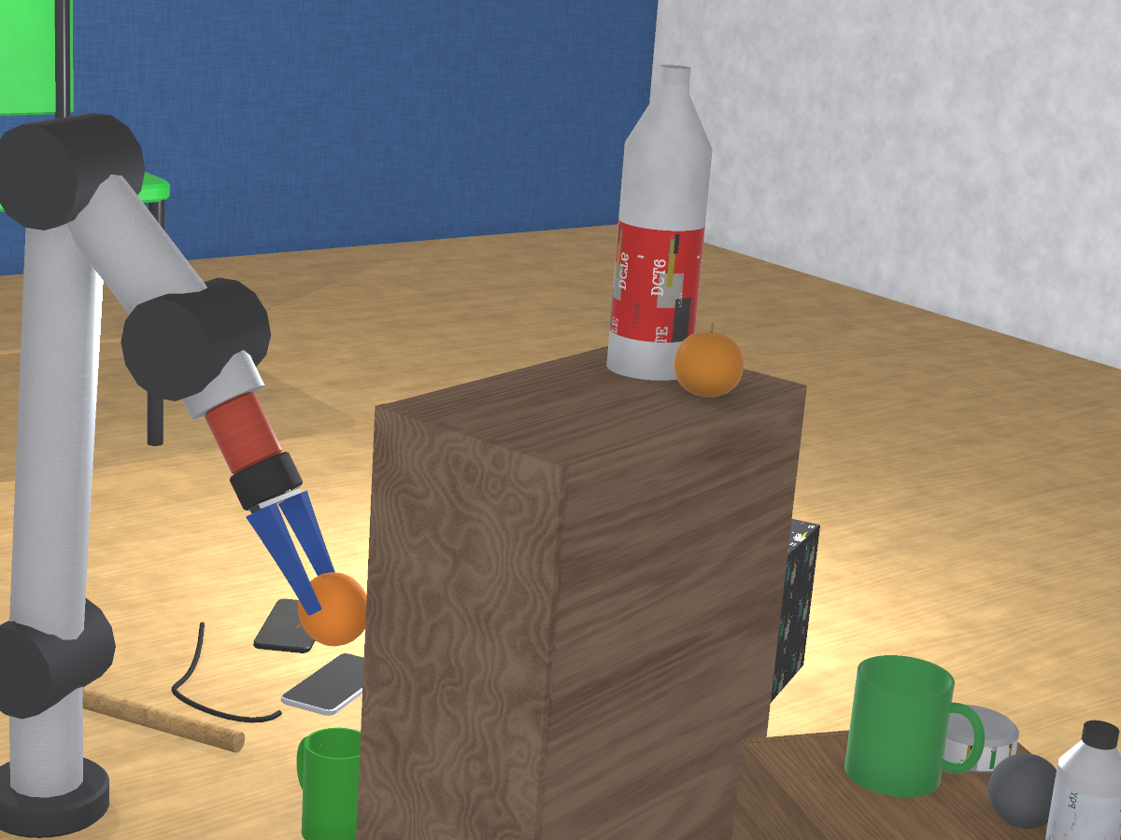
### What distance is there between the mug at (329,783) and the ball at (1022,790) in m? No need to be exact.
0.7m

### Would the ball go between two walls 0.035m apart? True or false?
false

